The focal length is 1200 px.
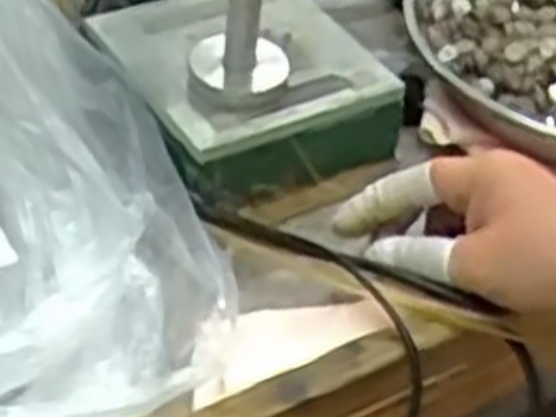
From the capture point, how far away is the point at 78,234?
1.615 feet

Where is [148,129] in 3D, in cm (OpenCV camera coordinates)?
(-6.3, -3.8, 58.4)

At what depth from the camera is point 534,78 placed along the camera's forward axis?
2.076ft

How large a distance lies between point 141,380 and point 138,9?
0.699 feet

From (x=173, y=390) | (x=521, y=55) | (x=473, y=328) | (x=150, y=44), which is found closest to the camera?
(x=173, y=390)

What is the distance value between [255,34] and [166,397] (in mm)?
198

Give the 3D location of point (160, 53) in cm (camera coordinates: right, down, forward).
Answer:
(-5.7, -7.5, 58.7)

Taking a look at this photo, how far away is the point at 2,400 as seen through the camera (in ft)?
1.490

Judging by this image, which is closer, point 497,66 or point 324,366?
point 324,366

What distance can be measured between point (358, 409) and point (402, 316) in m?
0.046

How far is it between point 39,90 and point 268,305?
0.140 meters

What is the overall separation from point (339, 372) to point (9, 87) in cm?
19.1

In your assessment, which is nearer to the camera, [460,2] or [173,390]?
[173,390]

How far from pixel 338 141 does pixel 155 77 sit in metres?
0.098

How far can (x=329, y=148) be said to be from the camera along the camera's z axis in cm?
60.5

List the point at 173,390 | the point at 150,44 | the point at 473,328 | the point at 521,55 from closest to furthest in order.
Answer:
the point at 173,390
the point at 473,328
the point at 150,44
the point at 521,55

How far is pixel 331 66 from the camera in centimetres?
60.3

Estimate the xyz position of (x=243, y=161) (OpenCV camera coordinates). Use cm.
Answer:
(-1.7, -2.2, 57.6)

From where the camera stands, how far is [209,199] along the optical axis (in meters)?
0.582

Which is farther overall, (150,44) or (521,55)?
(521,55)

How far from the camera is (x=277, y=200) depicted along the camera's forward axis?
1.945ft

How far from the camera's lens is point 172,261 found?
54.0cm

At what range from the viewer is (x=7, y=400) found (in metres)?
0.456
